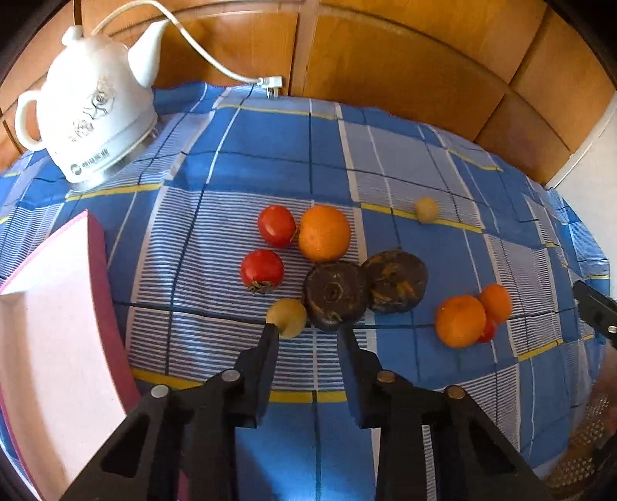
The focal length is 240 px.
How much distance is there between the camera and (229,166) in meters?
0.198

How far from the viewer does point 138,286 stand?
0.139 m

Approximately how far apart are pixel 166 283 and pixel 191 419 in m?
0.107

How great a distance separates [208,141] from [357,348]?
0.242m

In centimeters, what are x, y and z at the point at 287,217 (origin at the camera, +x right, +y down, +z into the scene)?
(-1.4, -3.6, 16.1)

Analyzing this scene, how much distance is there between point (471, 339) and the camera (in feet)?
0.455

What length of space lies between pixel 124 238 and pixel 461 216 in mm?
343

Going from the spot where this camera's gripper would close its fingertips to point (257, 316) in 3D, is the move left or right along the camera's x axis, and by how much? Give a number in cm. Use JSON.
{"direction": "left", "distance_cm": 3.1}

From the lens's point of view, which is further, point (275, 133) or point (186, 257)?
point (275, 133)

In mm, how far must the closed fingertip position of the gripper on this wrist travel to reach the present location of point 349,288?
37

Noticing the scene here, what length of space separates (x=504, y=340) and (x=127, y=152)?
1.466 feet

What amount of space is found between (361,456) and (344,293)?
109 mm

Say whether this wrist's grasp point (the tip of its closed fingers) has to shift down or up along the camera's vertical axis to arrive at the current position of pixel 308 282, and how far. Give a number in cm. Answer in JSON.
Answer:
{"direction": "up", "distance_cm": 2.6}

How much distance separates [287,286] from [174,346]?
0.086 m

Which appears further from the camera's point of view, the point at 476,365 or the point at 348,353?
the point at 476,365

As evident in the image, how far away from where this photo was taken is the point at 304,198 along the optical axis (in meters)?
0.197

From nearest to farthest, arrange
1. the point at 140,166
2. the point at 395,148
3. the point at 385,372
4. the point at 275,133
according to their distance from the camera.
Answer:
the point at 385,372
the point at 140,166
the point at 275,133
the point at 395,148

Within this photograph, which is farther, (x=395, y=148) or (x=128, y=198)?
(x=395, y=148)

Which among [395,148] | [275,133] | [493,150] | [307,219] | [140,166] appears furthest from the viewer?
[493,150]

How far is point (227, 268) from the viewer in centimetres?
15.7

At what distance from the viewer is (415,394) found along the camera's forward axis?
0.207 ft

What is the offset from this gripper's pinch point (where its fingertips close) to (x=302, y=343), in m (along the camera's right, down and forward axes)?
(-0.003, 0.013, 0.014)

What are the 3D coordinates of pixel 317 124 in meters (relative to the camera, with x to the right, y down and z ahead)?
(0.014, -0.179, 0.255)

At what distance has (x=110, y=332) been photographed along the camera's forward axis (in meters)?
0.109

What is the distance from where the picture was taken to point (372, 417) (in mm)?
59

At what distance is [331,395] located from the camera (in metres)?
0.132

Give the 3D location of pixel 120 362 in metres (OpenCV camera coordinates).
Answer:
(-0.116, 0.059, 0.105)
